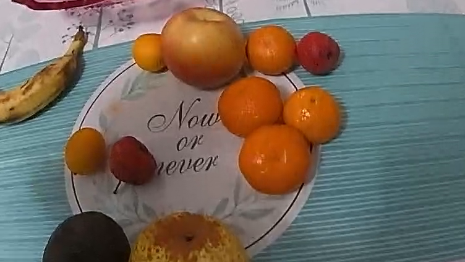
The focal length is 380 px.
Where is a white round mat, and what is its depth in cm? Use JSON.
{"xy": [190, 144], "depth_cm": 28.2}
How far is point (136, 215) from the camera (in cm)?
26.3
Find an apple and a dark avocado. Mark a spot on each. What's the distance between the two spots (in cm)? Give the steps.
Apple: at (203, 48), depth: about 25.2 cm
Dark avocado: at (86, 255), depth: about 20.5 cm
Offset in the image plane: about 15.0 cm
Depth offset = 25.2 - 20.5 = 4.7 cm
Total distance = sqrt(offset in the image plane^2 + depth offset^2) = sqrt(15.0^2 + 4.7^2) = 15.7 cm
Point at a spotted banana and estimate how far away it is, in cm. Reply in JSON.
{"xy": [29, 91], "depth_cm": 28.5}
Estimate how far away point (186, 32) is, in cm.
25.1
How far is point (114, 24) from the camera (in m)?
0.344
